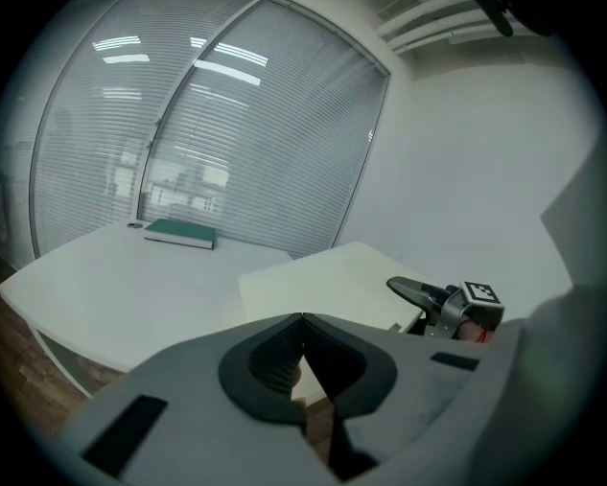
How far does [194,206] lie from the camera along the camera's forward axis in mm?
555

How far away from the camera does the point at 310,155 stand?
686mm

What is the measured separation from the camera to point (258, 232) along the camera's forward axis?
0.716 meters

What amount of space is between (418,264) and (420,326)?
0.699 m

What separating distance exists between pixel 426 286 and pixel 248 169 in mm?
732

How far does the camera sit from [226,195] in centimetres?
60.0

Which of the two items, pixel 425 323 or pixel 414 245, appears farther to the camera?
pixel 414 245

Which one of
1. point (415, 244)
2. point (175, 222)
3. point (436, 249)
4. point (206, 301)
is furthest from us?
point (415, 244)

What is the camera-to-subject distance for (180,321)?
0.186 metres

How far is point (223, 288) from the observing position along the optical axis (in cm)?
32.5

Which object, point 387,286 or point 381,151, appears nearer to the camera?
point 387,286

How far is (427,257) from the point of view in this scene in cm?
65.4

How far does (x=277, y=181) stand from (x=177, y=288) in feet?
1.963

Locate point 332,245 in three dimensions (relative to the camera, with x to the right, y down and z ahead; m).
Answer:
(0.188, 0.019, 0.935)

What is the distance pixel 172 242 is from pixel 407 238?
1.120m

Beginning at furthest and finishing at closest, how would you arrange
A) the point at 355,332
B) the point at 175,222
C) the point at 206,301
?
1. the point at 175,222
2. the point at 206,301
3. the point at 355,332

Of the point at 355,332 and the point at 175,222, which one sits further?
the point at 175,222

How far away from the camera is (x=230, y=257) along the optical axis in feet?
1.616

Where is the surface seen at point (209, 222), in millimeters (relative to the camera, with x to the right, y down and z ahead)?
(-440, -95, 606)

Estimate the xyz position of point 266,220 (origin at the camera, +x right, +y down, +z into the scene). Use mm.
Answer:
(-189, -112, 713)

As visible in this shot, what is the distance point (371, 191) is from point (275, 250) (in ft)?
2.353

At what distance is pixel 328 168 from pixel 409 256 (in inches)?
27.14

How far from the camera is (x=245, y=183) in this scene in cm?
61.5
